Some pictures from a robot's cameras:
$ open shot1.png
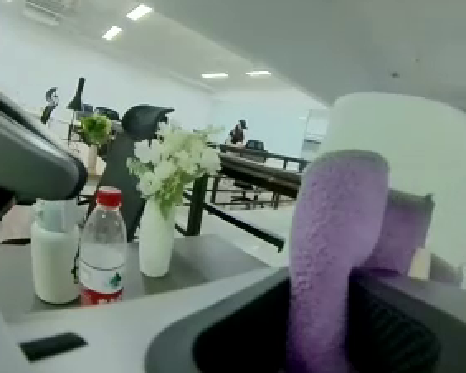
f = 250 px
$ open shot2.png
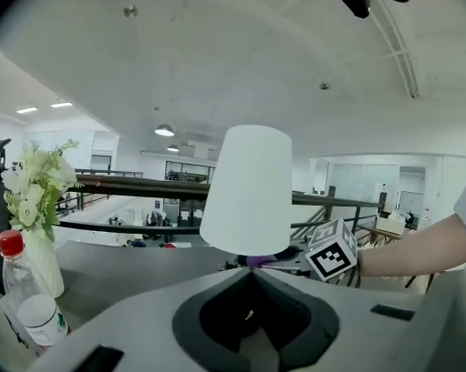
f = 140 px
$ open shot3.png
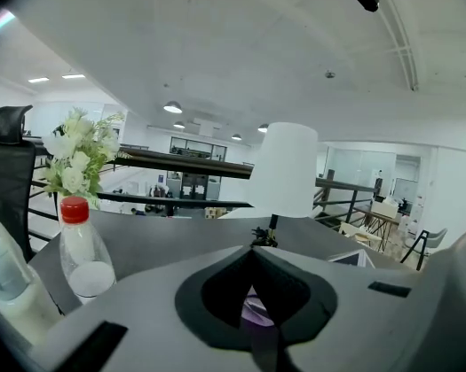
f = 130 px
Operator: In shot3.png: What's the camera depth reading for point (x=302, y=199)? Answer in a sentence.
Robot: Point (x=302, y=199) sits 0.22 meters from the camera.
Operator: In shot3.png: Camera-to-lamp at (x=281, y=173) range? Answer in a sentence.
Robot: The camera depth at the lamp at (x=281, y=173) is 0.23 meters.
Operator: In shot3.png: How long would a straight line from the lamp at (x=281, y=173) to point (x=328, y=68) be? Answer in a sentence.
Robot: The direct distance between the lamp at (x=281, y=173) and point (x=328, y=68) works out to 3.58 meters.
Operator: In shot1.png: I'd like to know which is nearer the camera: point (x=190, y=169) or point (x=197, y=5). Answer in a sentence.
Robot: Of point (x=190, y=169) and point (x=197, y=5), nearest the camera position is point (x=190, y=169).
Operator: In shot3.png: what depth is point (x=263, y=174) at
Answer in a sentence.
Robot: The distance from the camera to point (x=263, y=174) is 0.24 meters.
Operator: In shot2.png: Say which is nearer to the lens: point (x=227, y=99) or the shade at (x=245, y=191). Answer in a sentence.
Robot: Looking at point (x=227, y=99) and the shade at (x=245, y=191), what sits nearer the lens is the shade at (x=245, y=191).
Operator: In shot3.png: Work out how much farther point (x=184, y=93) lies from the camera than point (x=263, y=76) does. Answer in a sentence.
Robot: Relative to the camera, point (x=184, y=93) is deeper than point (x=263, y=76) by 1.20 meters.
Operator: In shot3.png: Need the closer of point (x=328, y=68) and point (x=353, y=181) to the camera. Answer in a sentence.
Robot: Between point (x=353, y=181) and point (x=328, y=68), the nearer to the camera turns out to be point (x=328, y=68).
